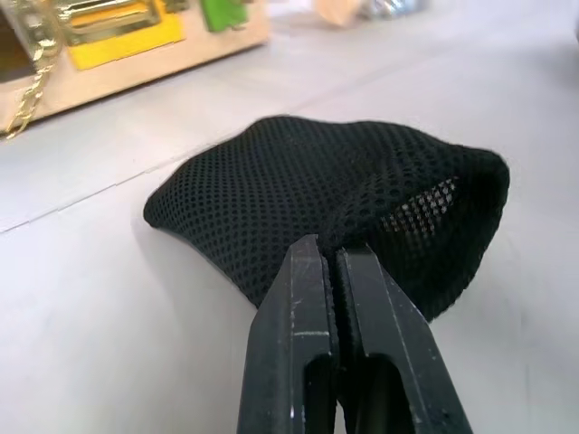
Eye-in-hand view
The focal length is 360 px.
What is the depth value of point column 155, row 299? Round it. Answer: Roughly 14 cm
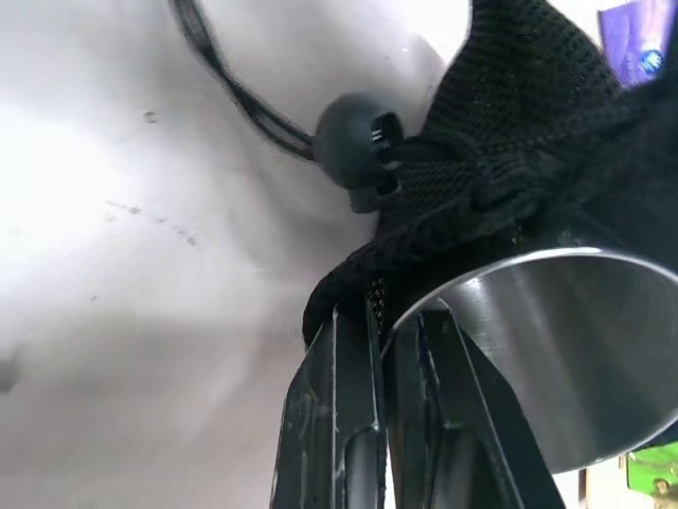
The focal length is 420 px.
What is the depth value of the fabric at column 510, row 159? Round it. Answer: Roughly 7 cm
